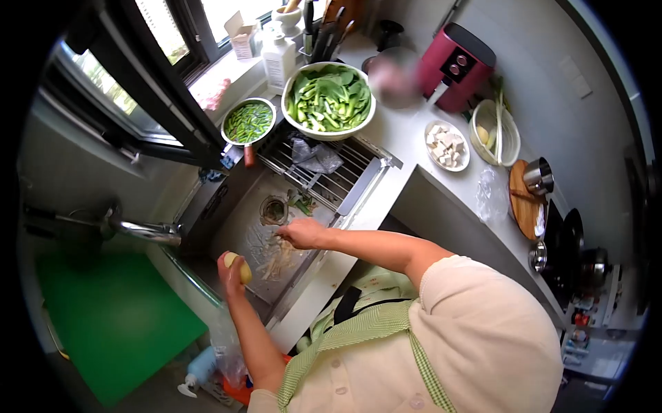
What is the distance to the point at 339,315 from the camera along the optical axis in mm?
377

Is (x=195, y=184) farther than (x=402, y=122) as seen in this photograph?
No

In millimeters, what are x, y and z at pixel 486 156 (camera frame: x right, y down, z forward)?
(571, -219, 645)

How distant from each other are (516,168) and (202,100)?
1.048 metres

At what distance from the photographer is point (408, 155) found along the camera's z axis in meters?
0.626

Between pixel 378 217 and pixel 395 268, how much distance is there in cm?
26.5

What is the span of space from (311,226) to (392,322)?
0.936 feet

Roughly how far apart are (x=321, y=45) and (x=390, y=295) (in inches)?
29.01

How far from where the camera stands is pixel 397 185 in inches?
24.30

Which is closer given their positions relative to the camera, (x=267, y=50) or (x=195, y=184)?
(x=267, y=50)

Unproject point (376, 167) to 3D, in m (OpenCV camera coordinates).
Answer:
(0.116, -0.139, 0.617)

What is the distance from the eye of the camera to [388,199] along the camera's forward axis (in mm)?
606

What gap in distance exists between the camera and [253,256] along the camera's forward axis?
0.709m

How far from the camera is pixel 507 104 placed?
0.617m

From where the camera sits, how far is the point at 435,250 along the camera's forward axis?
1.000 ft

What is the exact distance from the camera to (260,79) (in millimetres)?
525

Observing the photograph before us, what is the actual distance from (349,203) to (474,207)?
0.446 meters

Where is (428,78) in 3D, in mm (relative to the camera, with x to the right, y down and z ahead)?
(313, -471, 578)

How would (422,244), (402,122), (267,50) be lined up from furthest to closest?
(402,122), (267,50), (422,244)

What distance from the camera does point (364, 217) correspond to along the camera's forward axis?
1.943 ft

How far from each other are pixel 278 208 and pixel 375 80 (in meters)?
0.601

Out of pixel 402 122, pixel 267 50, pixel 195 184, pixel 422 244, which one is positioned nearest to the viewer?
pixel 422 244
